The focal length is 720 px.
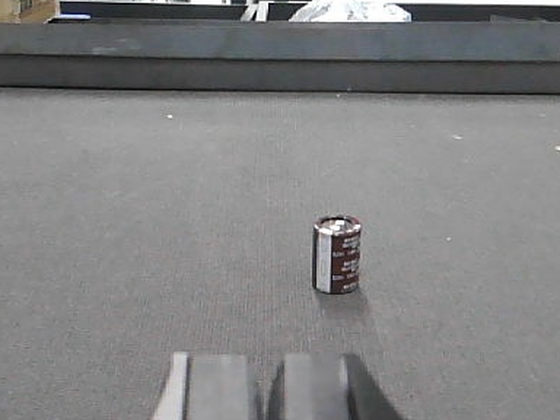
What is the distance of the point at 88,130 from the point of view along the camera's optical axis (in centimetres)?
74.4

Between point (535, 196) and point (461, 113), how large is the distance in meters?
0.24

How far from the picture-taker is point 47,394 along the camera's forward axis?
0.36 meters

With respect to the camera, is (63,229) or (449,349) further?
(63,229)

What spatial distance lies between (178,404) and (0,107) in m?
0.80

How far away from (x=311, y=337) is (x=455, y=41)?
570mm

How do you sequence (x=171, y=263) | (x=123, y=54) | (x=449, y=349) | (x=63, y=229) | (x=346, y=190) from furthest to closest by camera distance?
(x=123, y=54) > (x=346, y=190) > (x=63, y=229) > (x=171, y=263) > (x=449, y=349)

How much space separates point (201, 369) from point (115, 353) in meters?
0.30

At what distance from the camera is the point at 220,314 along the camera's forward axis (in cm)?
42.5

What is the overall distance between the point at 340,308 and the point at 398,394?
81 mm

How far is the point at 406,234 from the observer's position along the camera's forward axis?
52.7cm

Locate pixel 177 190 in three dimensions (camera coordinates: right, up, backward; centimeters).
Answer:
(-8.7, 1.6, -60.1)

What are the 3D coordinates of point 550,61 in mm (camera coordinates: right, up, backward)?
(323, 177, -877)

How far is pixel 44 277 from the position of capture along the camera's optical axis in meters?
0.46

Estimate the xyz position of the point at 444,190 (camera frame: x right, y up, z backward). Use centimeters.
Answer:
(13.6, 1.6, -60.6)

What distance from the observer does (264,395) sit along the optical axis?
1.388 feet

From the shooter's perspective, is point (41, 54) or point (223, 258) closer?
point (223, 258)

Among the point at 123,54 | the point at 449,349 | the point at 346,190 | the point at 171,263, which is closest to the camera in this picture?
the point at 449,349

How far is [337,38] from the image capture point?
2.839 ft

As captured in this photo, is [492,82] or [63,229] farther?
[492,82]

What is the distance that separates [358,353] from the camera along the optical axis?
392 mm

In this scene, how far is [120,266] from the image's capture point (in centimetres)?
47.8

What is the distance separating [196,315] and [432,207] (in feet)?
0.77
